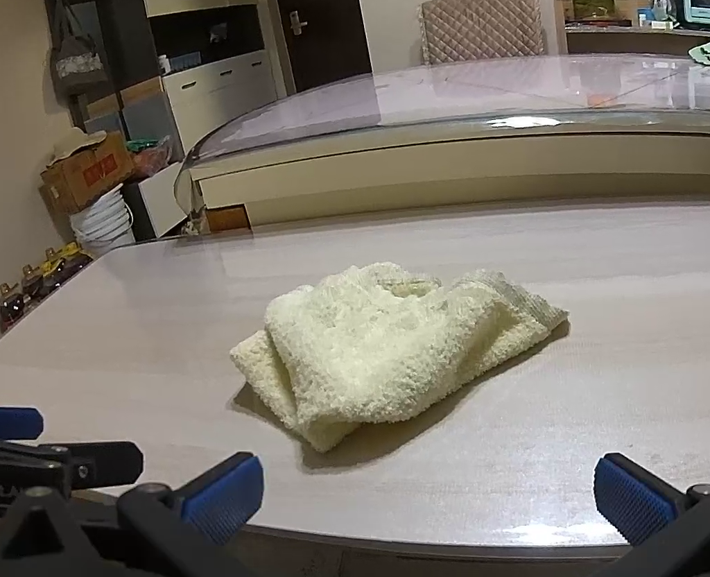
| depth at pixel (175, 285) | 20 inches |
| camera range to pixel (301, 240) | 21 inches |
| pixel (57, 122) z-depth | 88 inches |
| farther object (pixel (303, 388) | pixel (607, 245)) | Pixel (607, 245) |
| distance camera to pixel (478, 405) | 10 inches |
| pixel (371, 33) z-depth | 73 inches |
